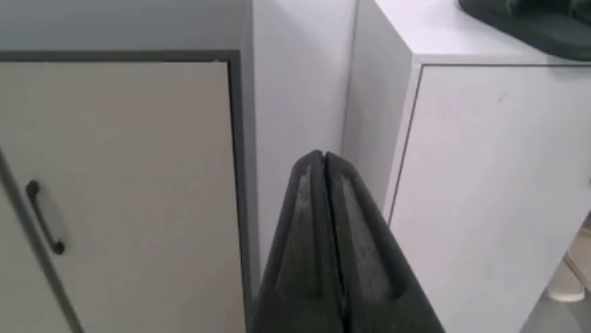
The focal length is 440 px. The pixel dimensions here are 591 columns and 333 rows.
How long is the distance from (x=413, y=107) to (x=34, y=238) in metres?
0.425

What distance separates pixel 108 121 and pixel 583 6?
1.576 ft

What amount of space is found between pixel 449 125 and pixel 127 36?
30.6 cm

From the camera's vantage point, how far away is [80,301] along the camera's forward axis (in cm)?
54.5

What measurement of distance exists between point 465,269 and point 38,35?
532mm

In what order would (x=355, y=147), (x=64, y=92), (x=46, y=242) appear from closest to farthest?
(x=64, y=92), (x=46, y=242), (x=355, y=147)

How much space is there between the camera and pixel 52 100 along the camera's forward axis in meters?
0.385

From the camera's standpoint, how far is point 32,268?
50.5 centimetres

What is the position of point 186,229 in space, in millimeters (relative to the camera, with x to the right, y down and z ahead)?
(-120, 69, 479)

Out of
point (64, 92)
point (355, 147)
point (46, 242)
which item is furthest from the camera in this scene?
point (355, 147)

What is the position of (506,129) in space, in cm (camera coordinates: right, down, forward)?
(20.3, -3.6, 43.0)

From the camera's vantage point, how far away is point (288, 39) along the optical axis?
63.9 cm

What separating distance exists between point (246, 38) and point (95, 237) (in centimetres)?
27.2

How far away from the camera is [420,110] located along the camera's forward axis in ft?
1.343

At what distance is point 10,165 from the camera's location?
0.422 metres

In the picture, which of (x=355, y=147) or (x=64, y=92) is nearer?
(x=64, y=92)

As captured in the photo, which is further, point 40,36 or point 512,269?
point 512,269

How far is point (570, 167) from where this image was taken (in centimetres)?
46.6

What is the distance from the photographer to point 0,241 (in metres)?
0.479

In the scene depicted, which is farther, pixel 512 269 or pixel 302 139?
pixel 302 139

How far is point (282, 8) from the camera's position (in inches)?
24.23

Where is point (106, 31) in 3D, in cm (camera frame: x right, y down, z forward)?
(-17.2, -12.2, 40.2)

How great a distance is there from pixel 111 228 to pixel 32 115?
143mm
